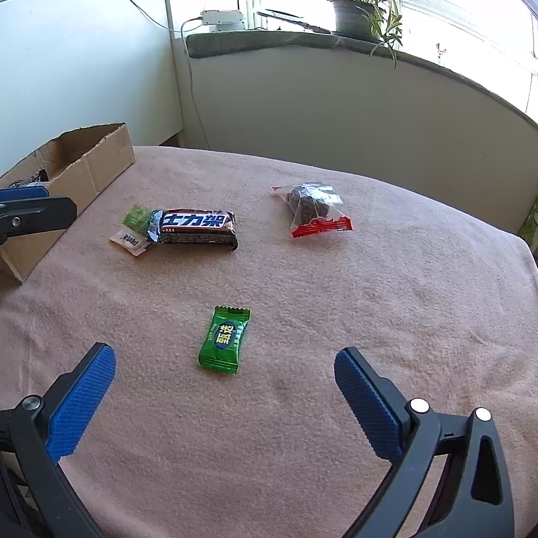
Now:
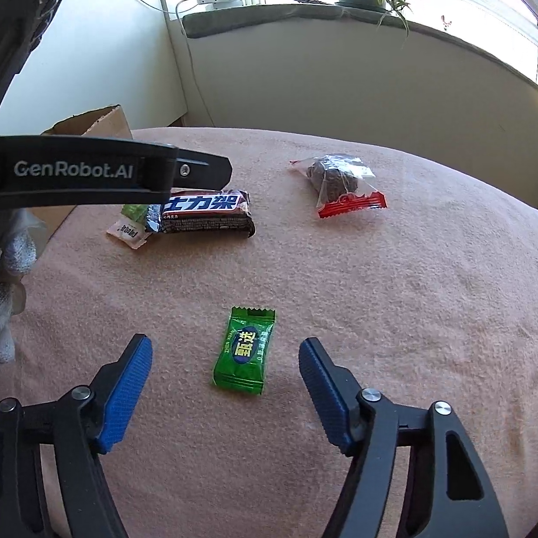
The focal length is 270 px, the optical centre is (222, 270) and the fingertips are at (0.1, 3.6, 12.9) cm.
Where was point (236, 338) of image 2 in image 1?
[218, 330]
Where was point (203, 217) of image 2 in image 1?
[195, 232]
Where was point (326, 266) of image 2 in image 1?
[295, 277]
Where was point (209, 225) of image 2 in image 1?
[200, 239]
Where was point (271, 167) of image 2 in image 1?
[256, 192]
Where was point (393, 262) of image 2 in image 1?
[353, 276]
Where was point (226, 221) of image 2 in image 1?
[214, 236]
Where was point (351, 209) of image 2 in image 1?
[320, 231]
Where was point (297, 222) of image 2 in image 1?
[274, 240]
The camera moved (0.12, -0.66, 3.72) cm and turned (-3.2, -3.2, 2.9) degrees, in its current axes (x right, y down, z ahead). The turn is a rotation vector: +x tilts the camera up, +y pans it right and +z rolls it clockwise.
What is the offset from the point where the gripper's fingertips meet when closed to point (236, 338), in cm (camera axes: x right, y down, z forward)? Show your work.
Same point in image 1: (218, 330)
Lens distortion: small
Corrected for the turn = (218, 330) rotated by (3.2, 3.2, -2.9) degrees = (236, 314)
Disparity in y = 314 - 338 = -24 px
Pixels from centre = 314 - 270 = 44 px
Depth = (focal length * move down - pixels from centre * move ahead) / disparity = (270 * (-0.66) - 44 * 3.72) / (-24) = (-178.2 - 163.68) / (-24) = -341.88 / (-24) = 14.2 cm
Right of the camera = (x - centre x) * depth / focal length = (236 - 222) * 14.2 / 270 = 0.7 cm
Down from the camera = (y - centre y) * depth / focal length = (338 - 270) * 14.2 / 270 = 3.6 cm
From the fingertips = (right, down, depth) - fingertips = (0.7, 3.6, 14.2) - (0.1, 3.6, 12.9) = (0.6, 0.0, 1.3) cm
If I closed now, would that point be between the fingertips? maybe
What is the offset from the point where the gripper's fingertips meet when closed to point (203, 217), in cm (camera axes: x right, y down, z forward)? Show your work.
Same point in image 1: (195, 232)
Lens distortion: small
Corrected for the turn = (195, 232) rotated by (3.2, 3.2, -2.9) degrees = (208, 218)
Disparity in x = 208 - 203 = 5 px, too small to triangulate
Estimated depth: about 17.9 cm
Right of the camera = (x - centre x) * depth / focal length = (203 - 222) * 17.9 / 270 = -1.3 cm
Down from the camera = (y - centre y) * depth / focal length = (217 - 270) * 17.9 / 270 = -3.5 cm
From the fingertips = (right, down, depth) - fingertips = (-1.3, -3.5, 17.9) - (0.1, 3.6, 12.9) = (-1.4, -7.1, 5.0) cm
If I closed now, would that point be between the fingertips? no
